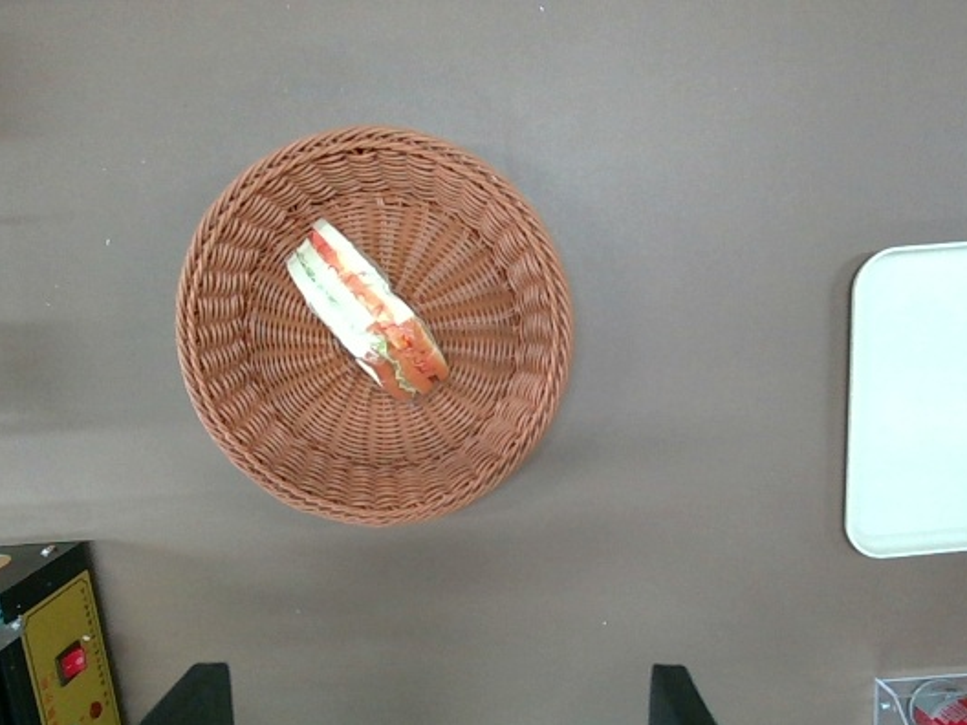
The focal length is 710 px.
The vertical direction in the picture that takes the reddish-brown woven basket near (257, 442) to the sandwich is up.
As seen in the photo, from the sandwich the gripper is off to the right.
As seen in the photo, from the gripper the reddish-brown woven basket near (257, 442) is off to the left.
